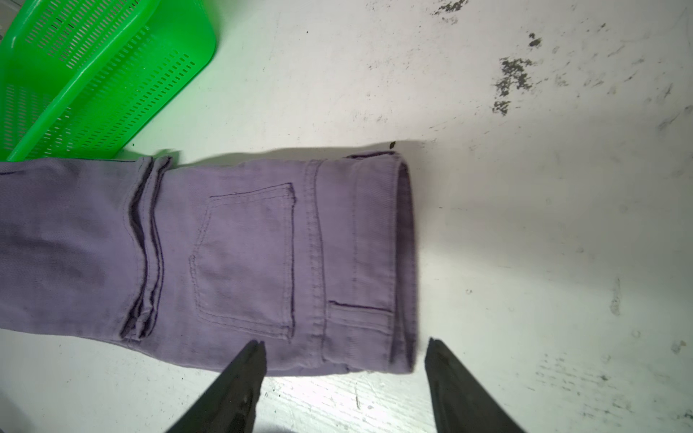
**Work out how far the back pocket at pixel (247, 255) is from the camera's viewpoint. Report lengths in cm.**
Looks like 22.7 cm.

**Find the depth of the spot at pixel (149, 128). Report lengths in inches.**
Approximately 14.5 in.

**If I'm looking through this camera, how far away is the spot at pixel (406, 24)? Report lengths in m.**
0.240 m from the camera.

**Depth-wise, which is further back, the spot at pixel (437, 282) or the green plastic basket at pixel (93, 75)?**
The green plastic basket at pixel (93, 75), it's more distant.

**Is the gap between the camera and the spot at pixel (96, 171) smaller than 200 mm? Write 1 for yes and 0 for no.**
0

